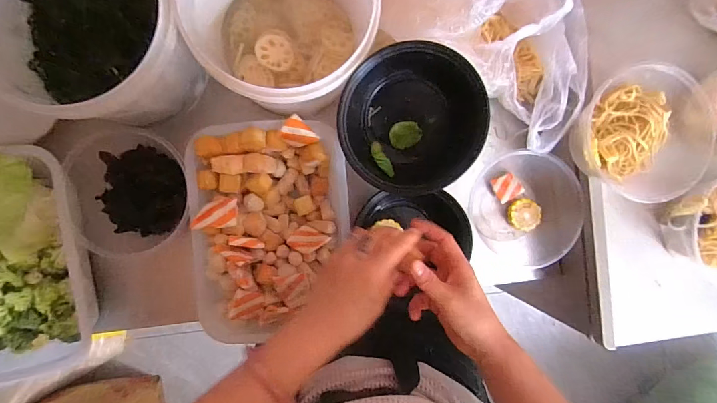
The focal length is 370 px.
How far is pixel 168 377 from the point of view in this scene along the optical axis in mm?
1424

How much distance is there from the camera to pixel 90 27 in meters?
0.451

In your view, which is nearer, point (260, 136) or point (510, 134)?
point (260, 136)

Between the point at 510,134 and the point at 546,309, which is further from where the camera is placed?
the point at 546,309

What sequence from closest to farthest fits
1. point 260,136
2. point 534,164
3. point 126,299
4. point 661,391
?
point 260,136 → point 126,299 → point 534,164 → point 661,391

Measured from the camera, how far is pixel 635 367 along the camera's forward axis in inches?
53.70

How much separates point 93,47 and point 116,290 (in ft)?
1.150

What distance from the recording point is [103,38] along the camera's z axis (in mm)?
458

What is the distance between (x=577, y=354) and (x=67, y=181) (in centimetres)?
180.5

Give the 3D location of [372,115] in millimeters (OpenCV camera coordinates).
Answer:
(19, -115, 498)

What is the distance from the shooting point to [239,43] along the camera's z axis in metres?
0.532

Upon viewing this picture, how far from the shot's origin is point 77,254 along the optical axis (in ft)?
1.629

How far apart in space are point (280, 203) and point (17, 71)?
344 mm

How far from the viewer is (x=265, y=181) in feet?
1.723

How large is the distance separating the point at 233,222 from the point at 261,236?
0.045m

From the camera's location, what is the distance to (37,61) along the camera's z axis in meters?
0.469

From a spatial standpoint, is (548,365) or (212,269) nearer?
(212,269)

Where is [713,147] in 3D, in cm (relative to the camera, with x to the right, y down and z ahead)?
(45.1, -6.8, 47.6)

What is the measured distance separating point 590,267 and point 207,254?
54.5cm

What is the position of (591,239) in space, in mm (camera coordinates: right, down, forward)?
(340, 56, 545)

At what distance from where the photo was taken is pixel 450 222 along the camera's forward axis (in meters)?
0.538

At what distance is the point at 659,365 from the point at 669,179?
116.7cm

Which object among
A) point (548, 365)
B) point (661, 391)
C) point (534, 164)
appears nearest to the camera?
point (534, 164)
